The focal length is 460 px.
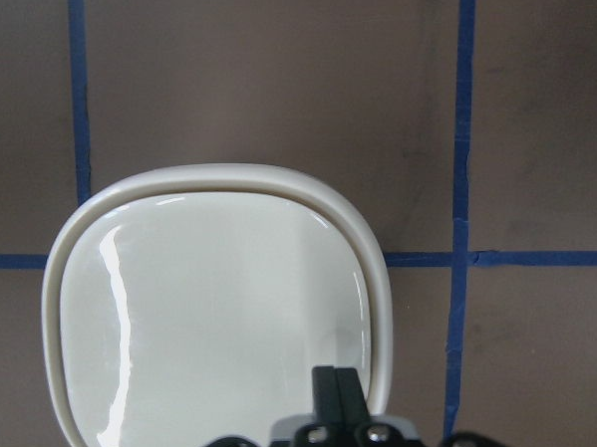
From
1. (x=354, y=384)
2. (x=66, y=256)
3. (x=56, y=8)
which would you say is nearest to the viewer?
(x=354, y=384)

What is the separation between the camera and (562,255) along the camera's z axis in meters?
0.297

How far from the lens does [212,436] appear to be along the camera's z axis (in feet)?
0.580

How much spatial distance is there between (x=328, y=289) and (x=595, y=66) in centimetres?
24.2

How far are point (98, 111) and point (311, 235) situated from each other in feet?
0.646

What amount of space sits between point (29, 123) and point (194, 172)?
0.624 feet

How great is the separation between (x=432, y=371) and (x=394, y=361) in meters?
0.027

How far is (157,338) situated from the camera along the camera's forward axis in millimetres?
171

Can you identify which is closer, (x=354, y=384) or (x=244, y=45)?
(x=354, y=384)

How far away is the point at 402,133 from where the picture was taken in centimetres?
29.0

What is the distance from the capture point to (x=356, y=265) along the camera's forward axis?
0.539 feet

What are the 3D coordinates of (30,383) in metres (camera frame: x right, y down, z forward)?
(-0.184, 0.110, 0.316)

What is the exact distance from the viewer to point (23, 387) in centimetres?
31.6

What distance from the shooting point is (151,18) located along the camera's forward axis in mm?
285

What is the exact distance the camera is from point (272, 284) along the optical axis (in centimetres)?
16.8

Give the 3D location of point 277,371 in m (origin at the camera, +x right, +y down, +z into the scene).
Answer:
(-0.008, 0.056, 0.173)

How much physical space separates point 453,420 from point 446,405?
0.041ft

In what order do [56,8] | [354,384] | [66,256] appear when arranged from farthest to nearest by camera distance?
1. [56,8]
2. [66,256]
3. [354,384]

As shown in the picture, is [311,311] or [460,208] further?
[460,208]

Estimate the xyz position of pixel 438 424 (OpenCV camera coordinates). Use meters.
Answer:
(0.096, 0.138, 0.314)

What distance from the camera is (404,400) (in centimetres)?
31.2

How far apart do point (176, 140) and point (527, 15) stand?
0.230m

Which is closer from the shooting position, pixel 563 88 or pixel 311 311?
pixel 311 311
